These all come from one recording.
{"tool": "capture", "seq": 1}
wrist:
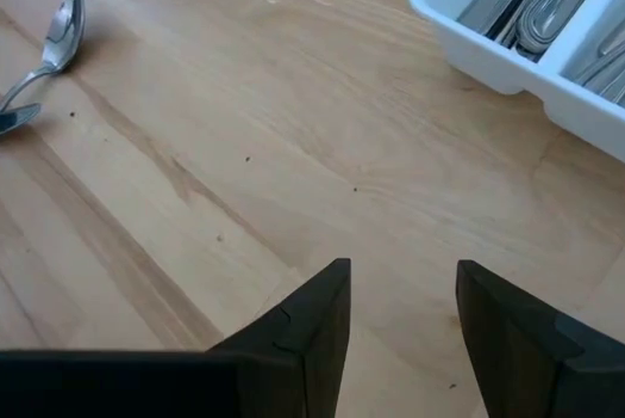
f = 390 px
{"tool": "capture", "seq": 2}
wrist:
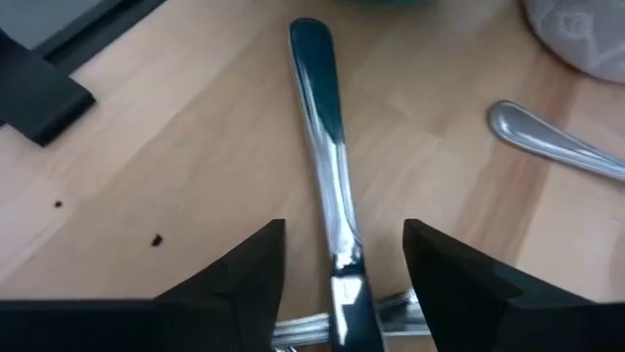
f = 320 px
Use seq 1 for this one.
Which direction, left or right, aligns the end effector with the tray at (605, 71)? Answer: right
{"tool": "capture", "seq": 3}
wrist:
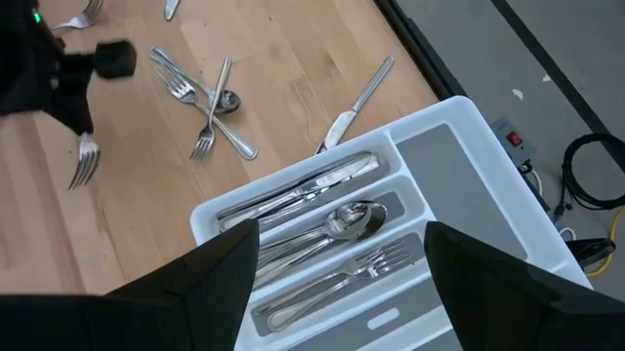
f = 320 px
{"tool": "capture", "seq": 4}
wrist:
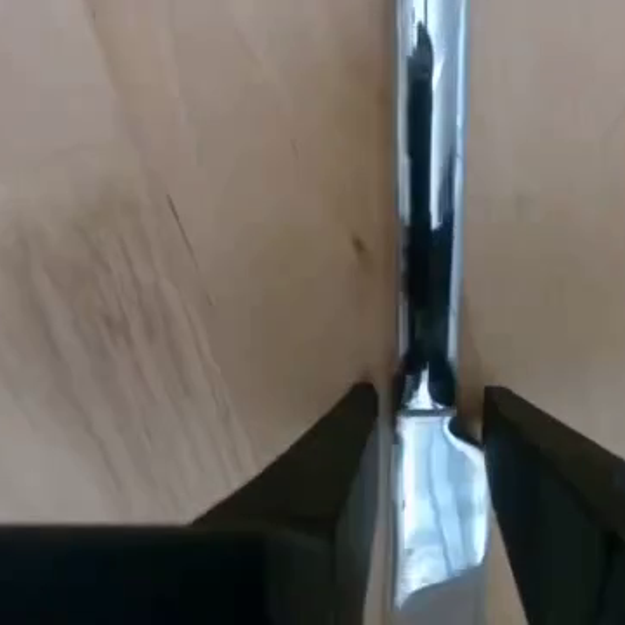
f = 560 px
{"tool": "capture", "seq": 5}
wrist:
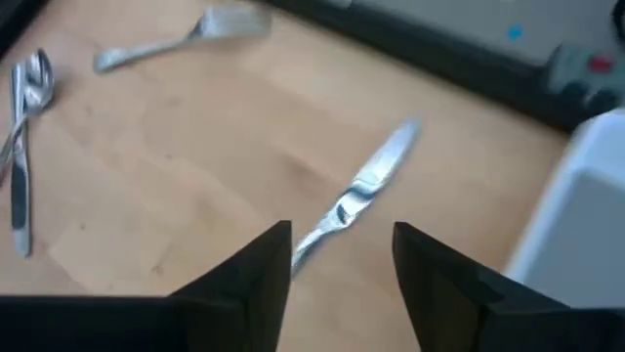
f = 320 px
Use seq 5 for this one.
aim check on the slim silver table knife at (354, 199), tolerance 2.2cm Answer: No
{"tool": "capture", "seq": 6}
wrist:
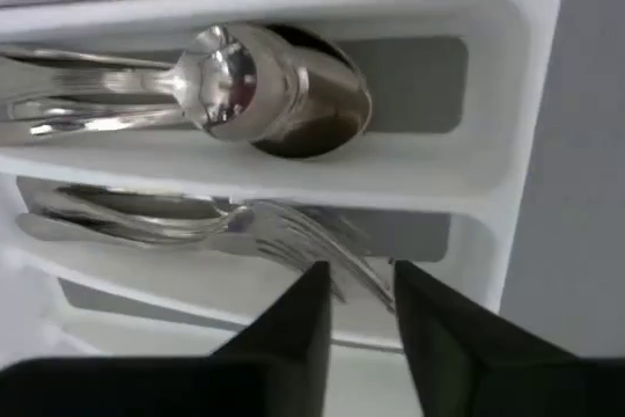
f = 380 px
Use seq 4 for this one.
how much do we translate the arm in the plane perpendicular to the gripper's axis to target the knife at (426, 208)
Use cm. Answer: left by 0.2 / up by 4.0
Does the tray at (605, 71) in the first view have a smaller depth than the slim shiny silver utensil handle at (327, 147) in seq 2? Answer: No
